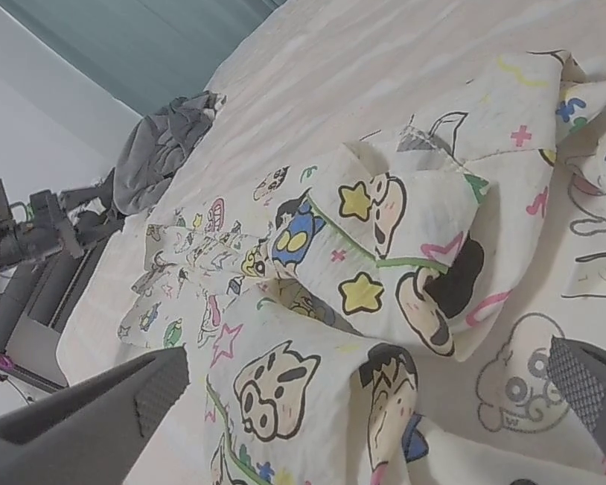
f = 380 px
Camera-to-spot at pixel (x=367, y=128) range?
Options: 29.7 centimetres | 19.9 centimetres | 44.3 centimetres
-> 29.7 centimetres
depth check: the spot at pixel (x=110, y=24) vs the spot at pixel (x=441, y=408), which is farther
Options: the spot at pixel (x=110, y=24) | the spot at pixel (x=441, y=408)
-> the spot at pixel (x=110, y=24)
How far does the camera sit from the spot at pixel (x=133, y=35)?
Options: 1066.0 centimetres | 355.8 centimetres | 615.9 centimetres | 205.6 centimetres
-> 205.6 centimetres
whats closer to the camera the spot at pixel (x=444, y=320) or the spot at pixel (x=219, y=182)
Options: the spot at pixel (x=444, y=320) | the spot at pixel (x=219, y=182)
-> the spot at pixel (x=444, y=320)
